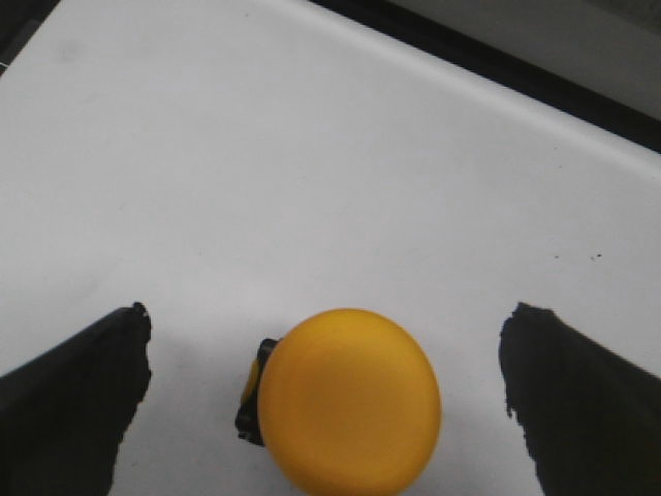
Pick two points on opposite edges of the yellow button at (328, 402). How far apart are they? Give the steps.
Actual span ≈ 3.9 cm
Edges: (258, 402), (440, 402)
Apparent span = 440 − 258 = 182 px
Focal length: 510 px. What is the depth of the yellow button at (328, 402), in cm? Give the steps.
Distance from the camera = focal length × actual span / apparent span = 510 × 3.9 / 182 = 10.9 cm
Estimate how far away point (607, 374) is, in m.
0.076
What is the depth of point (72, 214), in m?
0.181
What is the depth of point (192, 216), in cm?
18.9
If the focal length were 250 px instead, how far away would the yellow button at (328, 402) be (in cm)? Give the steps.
Distance from the camera = focal length × actual span / apparent span = 250 × 3.9 / 182 = 5.4 cm
